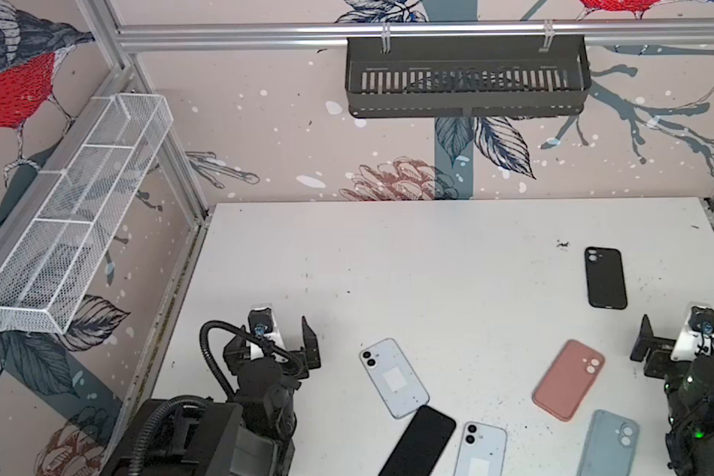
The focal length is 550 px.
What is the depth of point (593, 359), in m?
0.989
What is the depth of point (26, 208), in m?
0.735
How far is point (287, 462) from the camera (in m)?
0.723
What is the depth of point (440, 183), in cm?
124.3
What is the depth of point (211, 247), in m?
1.188
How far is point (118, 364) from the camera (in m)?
0.994
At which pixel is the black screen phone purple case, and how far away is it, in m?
(411, 463), 0.878 m
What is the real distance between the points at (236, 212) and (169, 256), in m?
0.170
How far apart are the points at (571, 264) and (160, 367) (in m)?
0.816
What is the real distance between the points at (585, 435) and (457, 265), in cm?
40.9
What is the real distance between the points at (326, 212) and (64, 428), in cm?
63.8
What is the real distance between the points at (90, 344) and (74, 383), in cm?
7.0
